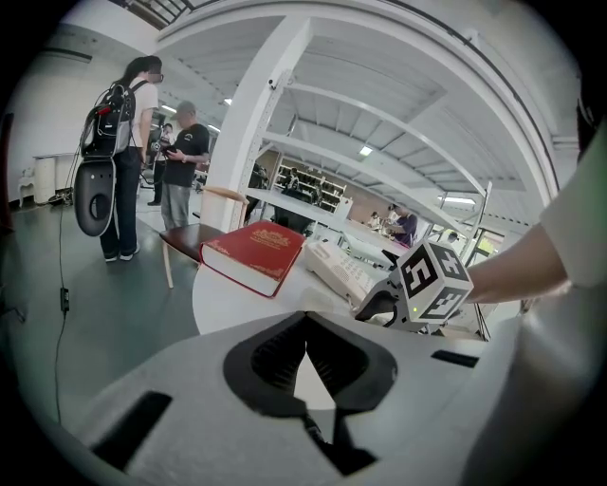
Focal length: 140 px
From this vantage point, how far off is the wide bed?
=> This image doesn't seem to have a wide bed in it.
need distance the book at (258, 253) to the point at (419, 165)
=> 170.4 centimeters.
